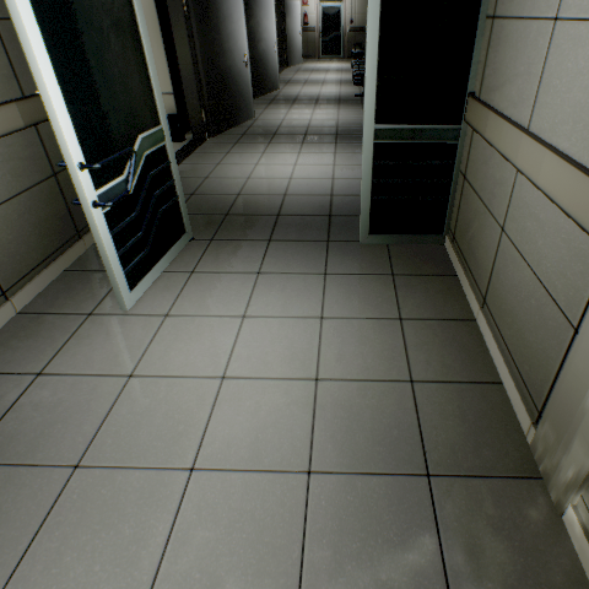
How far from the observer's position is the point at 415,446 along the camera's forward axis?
1781 mm

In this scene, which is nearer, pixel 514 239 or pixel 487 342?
pixel 514 239

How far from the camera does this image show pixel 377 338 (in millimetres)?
2341

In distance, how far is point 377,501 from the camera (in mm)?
1615

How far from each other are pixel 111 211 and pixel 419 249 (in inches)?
87.5

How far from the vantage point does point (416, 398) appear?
78.0 inches

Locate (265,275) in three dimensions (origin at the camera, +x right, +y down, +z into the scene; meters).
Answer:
(-0.20, -0.15, 2.95)

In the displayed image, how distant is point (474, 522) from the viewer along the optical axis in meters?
1.52

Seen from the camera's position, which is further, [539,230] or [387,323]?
[387,323]

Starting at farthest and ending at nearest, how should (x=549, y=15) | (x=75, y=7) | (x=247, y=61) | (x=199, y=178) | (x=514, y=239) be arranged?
(x=247, y=61), (x=199, y=178), (x=75, y=7), (x=514, y=239), (x=549, y=15)

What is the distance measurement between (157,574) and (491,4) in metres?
3.20

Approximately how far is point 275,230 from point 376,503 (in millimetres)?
2430

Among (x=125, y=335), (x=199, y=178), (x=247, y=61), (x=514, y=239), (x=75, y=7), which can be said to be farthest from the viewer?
(x=247, y=61)

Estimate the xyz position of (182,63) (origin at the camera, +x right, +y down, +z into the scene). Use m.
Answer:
(-1.55, -3.24, 5.40)

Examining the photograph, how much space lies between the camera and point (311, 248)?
3.23 m

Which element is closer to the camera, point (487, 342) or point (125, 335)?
point (487, 342)

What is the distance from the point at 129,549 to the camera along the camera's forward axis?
1582 mm

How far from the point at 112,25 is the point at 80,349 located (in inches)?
74.3

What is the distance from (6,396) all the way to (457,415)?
89.0 inches

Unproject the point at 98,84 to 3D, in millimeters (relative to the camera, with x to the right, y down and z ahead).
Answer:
(-1082, -1185, 2222)

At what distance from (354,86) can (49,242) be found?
9.21 meters

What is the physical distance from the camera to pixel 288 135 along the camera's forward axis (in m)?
6.10

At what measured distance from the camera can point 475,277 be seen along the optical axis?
2.46 m
